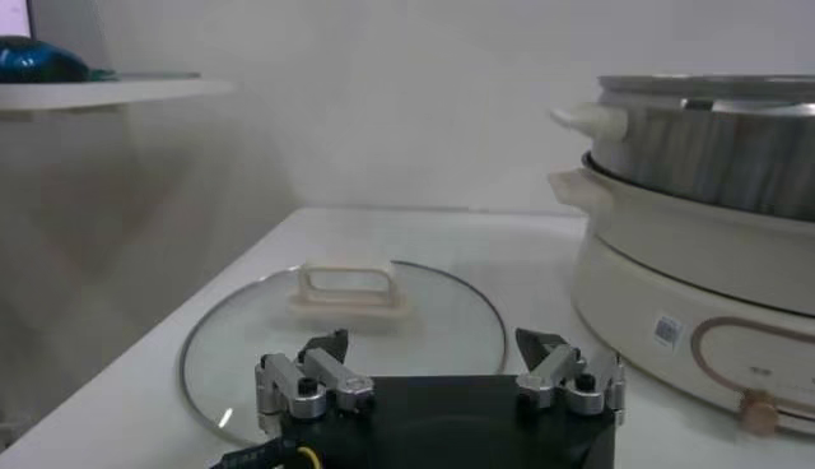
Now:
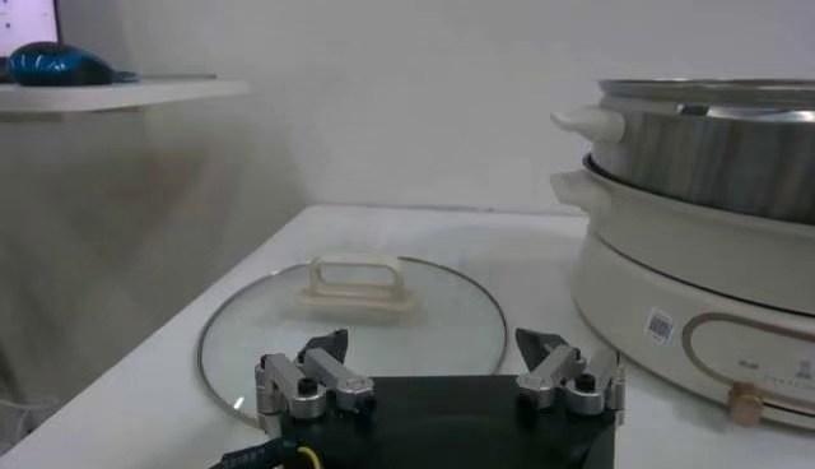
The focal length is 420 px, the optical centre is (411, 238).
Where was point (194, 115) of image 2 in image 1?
[177, 115]
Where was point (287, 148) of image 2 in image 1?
[274, 149]
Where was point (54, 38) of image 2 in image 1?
[26, 34]
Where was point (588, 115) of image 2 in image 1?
[589, 111]
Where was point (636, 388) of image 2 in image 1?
[642, 396]
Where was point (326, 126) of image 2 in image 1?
[315, 127]
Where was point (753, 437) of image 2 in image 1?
[766, 447]
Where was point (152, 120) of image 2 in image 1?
[133, 121]
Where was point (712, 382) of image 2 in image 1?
[722, 390]
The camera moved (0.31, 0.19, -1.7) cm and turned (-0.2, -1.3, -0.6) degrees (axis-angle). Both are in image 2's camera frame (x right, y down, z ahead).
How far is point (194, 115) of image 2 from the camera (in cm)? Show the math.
Match in image 1: (177, 115)
Lens distortion: small
With the camera's turn undone = (177, 115) rotated by (0.2, 1.3, 0.6) degrees = (190, 113)
Shift in x = 190 - 194 = -4 px, too small to triangulate
Estimated depth: about 72.8 cm
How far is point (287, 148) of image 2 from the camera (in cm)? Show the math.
Match in image 1: (274, 149)
Lens distortion: small
With the camera's turn undone = (274, 149) rotated by (0.2, 1.3, 0.6) degrees = (285, 147)
Shift in x = 285 - 287 = -2 px, too small to triangulate
Estimated depth: about 72.9 cm
